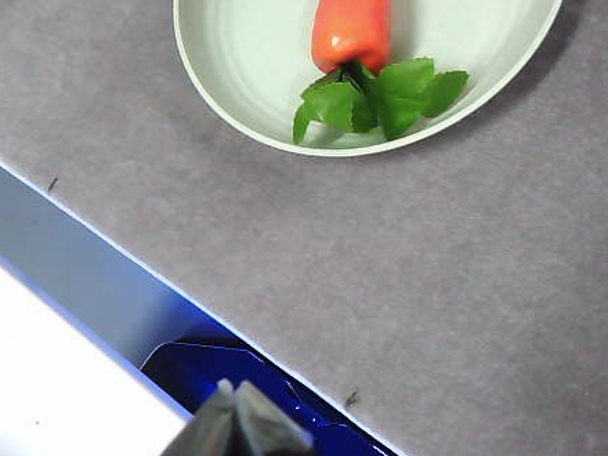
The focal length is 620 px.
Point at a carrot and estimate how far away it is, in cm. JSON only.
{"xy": [354, 10], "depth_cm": 29.8}
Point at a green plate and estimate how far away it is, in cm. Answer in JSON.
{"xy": [238, 21], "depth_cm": 36.8}
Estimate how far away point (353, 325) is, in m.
0.312
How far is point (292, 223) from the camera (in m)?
0.333
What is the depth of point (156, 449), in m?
0.334
